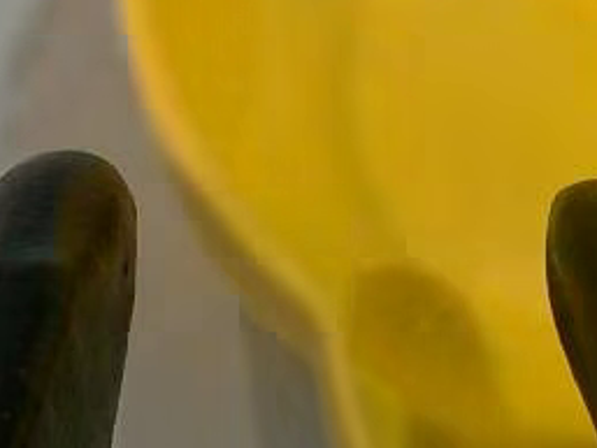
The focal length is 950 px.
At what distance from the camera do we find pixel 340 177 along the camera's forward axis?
0.17m

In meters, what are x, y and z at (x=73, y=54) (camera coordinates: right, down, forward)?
(-0.039, -0.029, 0.160)

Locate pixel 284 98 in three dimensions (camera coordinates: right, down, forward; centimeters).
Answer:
(-0.3, -2.3, 16.9)

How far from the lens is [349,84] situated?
173mm

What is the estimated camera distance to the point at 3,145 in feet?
0.50

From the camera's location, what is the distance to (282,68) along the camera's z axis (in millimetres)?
171

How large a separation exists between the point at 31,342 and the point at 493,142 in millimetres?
124

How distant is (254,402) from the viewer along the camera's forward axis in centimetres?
14.3

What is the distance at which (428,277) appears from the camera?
0.16m

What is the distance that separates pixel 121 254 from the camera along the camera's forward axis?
0.10 meters

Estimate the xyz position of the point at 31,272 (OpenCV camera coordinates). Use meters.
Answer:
(-0.021, 0.004, 0.075)

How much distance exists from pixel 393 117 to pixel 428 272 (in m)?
0.03

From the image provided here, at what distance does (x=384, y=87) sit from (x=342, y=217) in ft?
0.09

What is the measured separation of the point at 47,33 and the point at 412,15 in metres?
0.07

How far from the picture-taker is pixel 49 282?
74 millimetres

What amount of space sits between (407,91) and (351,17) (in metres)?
0.02

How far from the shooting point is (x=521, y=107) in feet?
0.59
